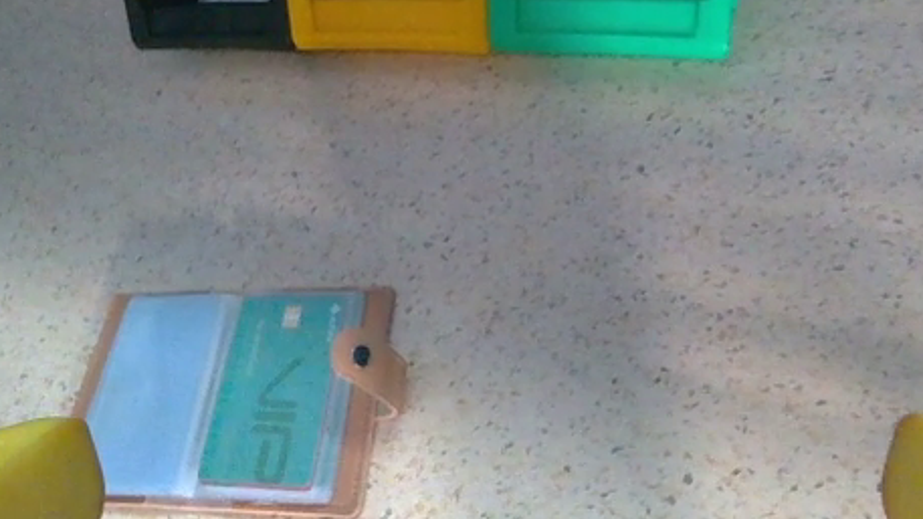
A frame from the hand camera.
> If a hook dragged the teal card at <277, 412> horizontally until it reached the nearer side edge of the picture, would it move left or right?
Left.
> For the teal card at <277, 412> to be deleted by the crop, which half of the frame should be trimmed off, left or right?
Left.
